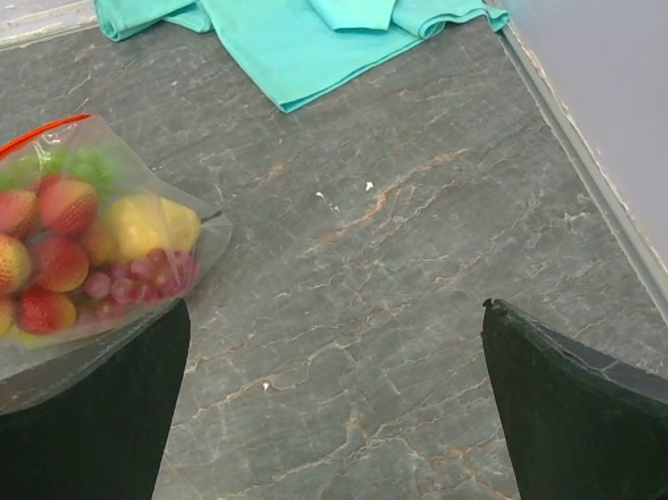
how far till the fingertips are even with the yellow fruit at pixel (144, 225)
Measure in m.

0.182 metres forward.

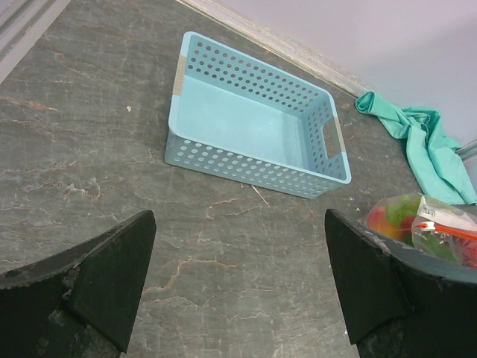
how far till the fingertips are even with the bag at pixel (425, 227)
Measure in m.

0.107 metres forward.

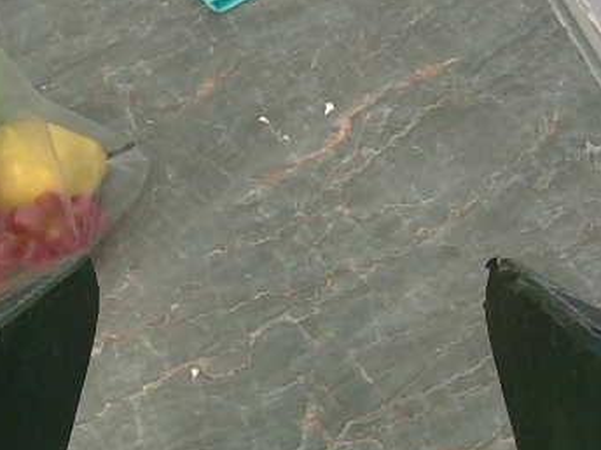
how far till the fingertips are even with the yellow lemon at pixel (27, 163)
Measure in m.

0.178 metres forward.

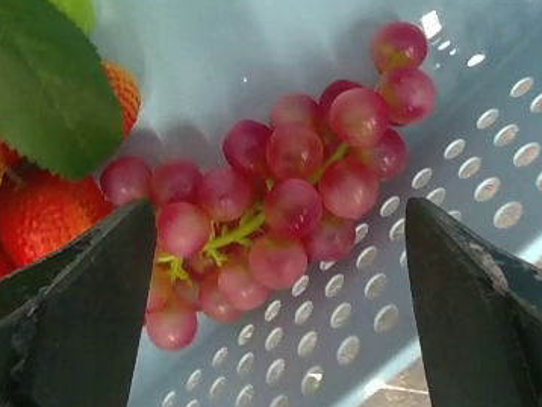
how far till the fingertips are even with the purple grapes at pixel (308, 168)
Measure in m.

0.025 metres forward.

